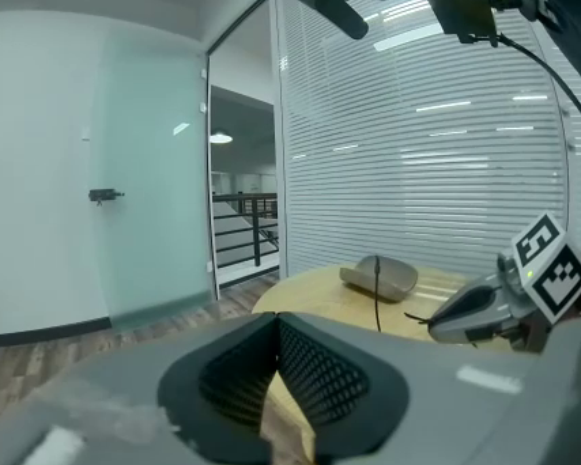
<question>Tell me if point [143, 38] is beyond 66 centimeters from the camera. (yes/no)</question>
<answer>yes</answer>
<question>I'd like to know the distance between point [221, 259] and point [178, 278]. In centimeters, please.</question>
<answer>68</answer>
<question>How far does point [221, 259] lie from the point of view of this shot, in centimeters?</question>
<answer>217</answer>
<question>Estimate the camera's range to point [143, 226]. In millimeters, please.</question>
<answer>1259</answer>
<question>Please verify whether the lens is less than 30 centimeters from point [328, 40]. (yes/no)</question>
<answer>no</answer>
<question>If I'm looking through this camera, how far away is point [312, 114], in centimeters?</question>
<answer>83</answer>
